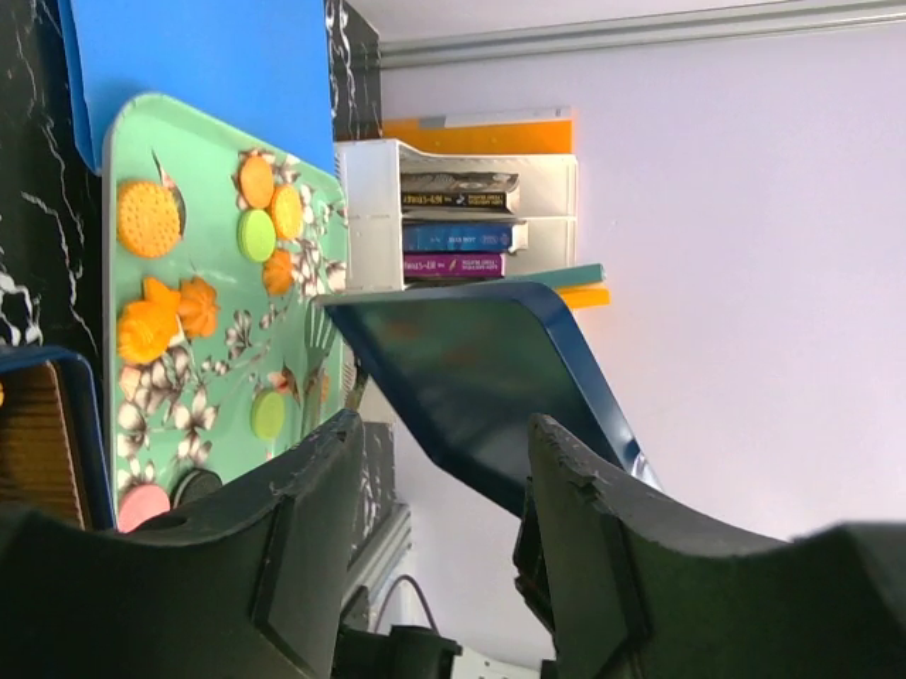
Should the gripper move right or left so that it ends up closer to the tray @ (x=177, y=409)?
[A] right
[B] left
B
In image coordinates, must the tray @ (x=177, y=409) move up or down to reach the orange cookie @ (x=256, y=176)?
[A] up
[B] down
A
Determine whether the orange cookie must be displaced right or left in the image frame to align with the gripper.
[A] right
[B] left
A
